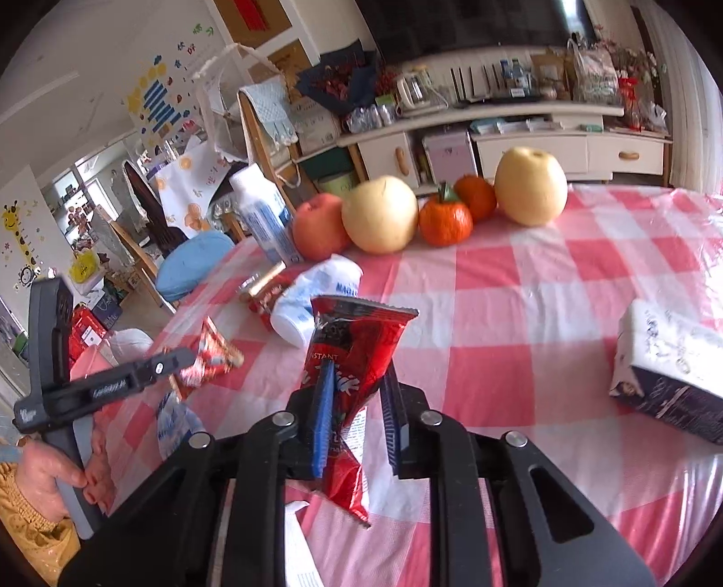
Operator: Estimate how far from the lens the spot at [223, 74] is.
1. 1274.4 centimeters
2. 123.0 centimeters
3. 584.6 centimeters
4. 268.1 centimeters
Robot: 2
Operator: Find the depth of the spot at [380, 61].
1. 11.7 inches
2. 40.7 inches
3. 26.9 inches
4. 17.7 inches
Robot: 2
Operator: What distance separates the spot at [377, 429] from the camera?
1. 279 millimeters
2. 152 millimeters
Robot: 2
